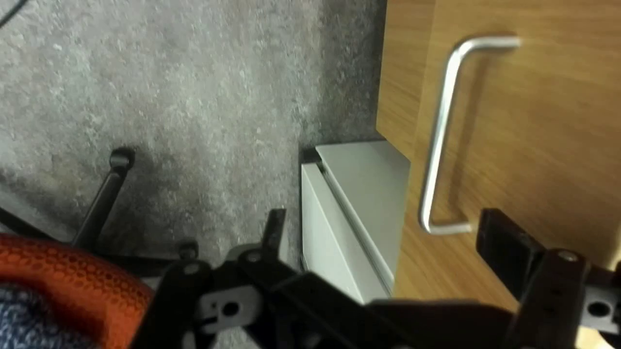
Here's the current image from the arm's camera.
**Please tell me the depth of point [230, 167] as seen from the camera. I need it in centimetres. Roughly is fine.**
Close to 102 centimetres.

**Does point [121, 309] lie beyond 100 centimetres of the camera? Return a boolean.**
false

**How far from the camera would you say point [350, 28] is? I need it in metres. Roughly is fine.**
Close to 0.91 metres.

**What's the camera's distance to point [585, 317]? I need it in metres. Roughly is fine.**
Somewhere near 0.11 metres.

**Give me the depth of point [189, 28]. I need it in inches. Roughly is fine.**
Roughly 33 inches from the viewpoint.

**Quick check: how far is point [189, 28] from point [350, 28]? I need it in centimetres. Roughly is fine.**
About 39 centimetres apart.

